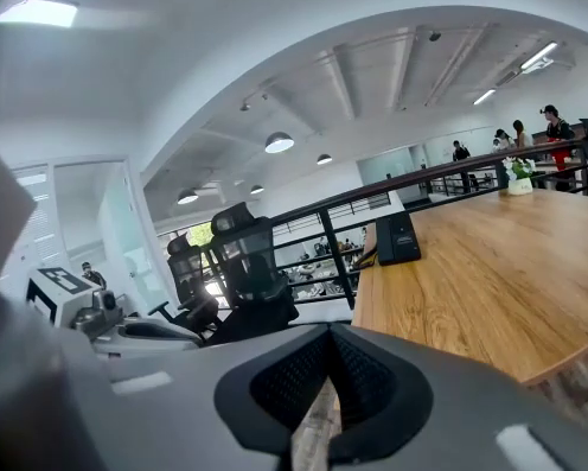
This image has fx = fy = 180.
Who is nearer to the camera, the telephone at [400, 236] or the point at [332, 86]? the telephone at [400, 236]
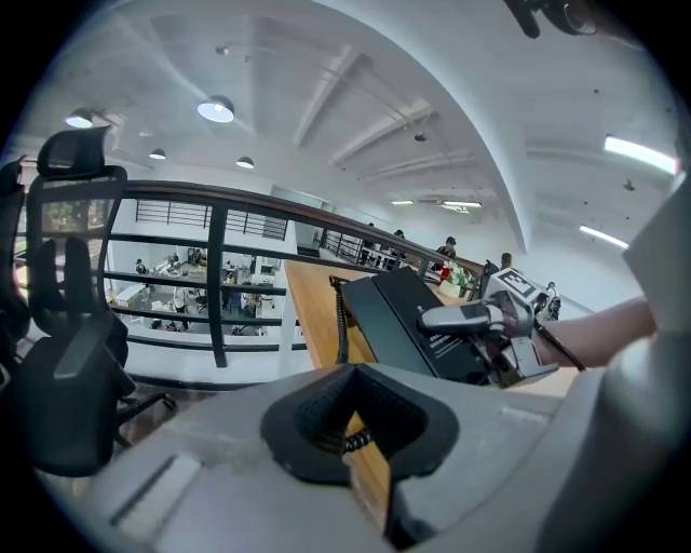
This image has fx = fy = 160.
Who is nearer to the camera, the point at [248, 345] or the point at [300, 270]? the point at [300, 270]
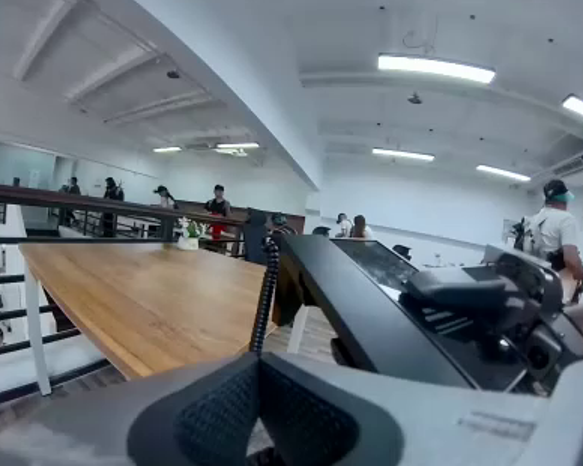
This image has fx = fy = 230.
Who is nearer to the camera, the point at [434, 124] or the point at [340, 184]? the point at [434, 124]
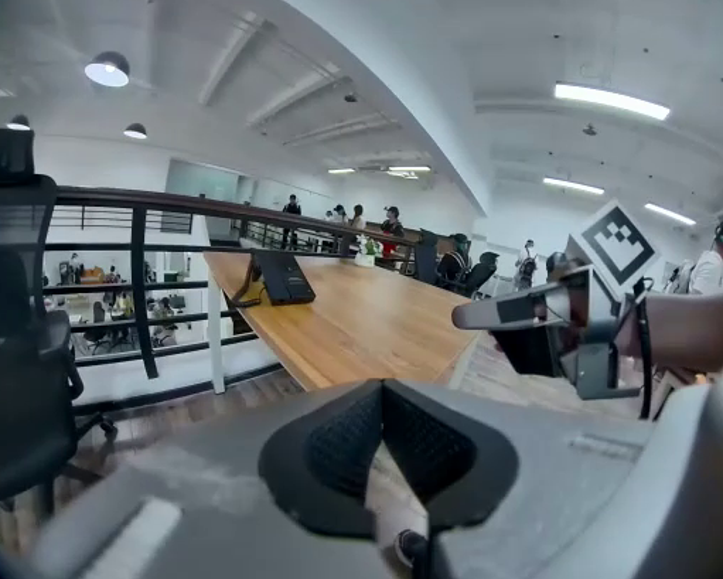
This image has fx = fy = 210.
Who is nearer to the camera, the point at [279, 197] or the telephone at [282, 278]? the telephone at [282, 278]
